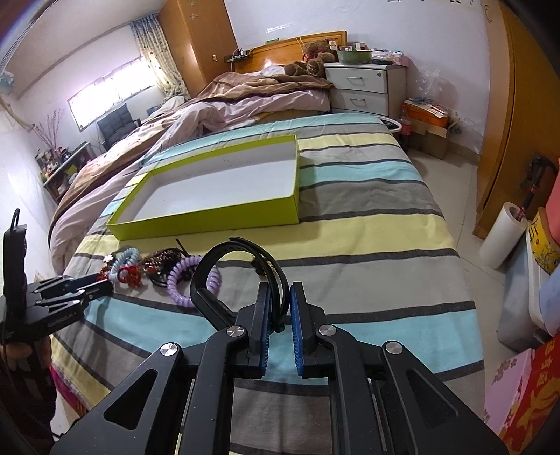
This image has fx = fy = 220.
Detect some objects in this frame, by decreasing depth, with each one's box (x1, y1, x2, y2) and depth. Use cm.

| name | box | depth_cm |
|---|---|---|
| brown blanket | [49, 72, 332, 242] | 159.8 |
| brown teddy bear | [284, 39, 338, 78] | 107.6 |
| orange cardboard box | [404, 100, 449, 128] | 97.4 |
| white drawer cabinet | [325, 63, 406, 119] | 87.9 |
| green and white box | [107, 135, 299, 240] | 27.5 |
| brown beaded hair tie | [138, 239, 192, 287] | 18.8 |
| purple spiral hair tie | [167, 255, 221, 308] | 17.9 |

